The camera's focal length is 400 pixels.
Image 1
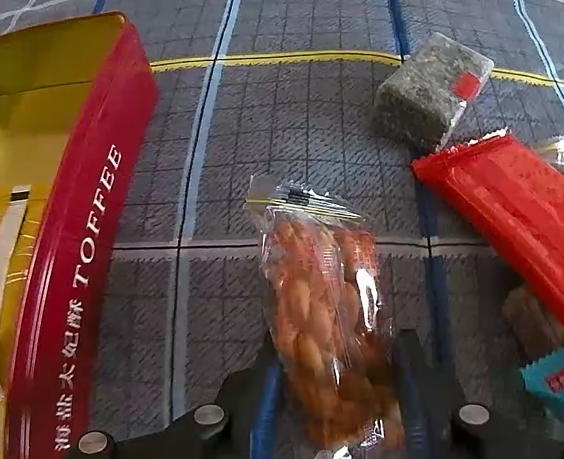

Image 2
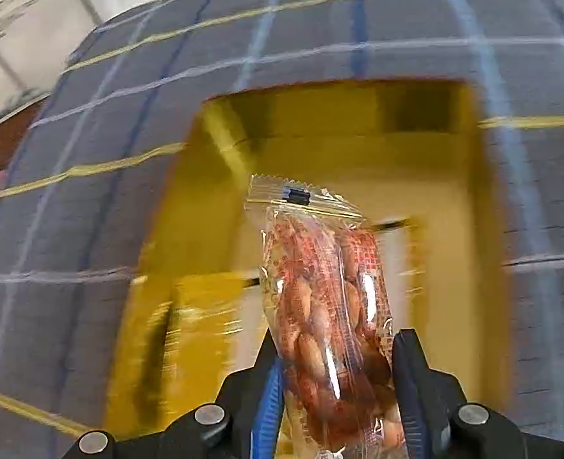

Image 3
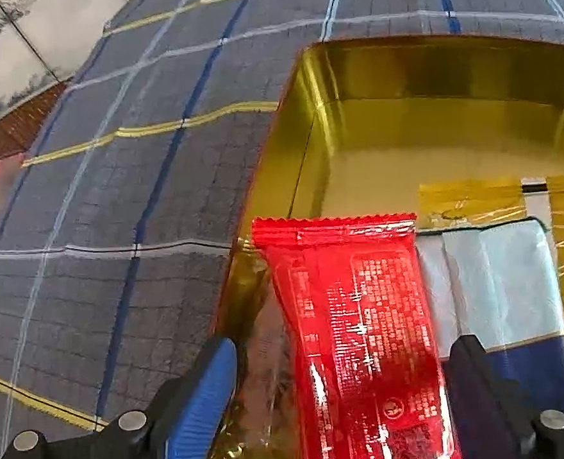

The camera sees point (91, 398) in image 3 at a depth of 199 mm.
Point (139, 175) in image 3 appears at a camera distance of 277 mm.
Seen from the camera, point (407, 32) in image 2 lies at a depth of 316 mm.
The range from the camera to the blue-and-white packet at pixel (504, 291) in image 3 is 124 mm.
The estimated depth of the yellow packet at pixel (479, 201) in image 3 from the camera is 159 mm.
